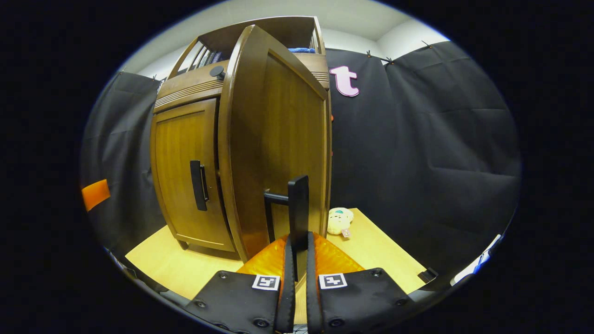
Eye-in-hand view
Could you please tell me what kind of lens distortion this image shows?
Circular fisheye distortion with black corners

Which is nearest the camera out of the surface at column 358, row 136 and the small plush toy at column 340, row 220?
It looks like the small plush toy at column 340, row 220 is nearer.

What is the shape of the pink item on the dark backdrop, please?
A lowercase letter t

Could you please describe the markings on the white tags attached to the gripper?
The tags have black and white square patterns, like fiducial markers.

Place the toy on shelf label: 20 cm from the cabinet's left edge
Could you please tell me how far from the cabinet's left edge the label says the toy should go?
20 cm

